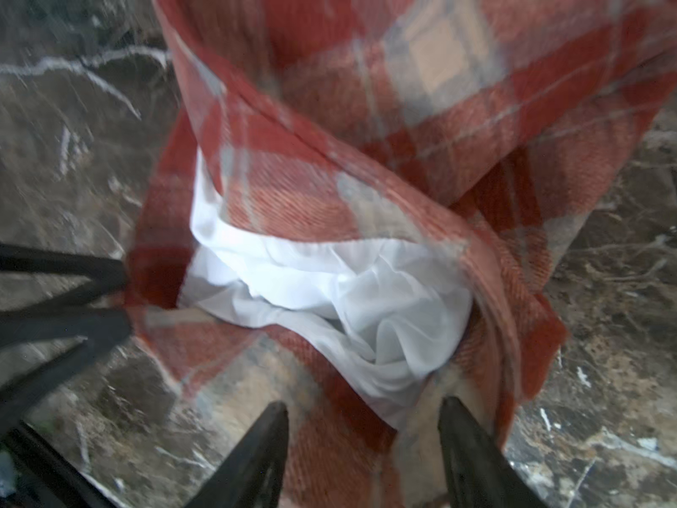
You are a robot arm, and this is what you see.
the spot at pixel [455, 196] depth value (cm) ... 12.8
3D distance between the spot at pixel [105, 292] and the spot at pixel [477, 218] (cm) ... 20.5
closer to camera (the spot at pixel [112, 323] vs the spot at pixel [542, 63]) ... spot at pixel [542, 63]
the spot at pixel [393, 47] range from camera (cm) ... 11.9
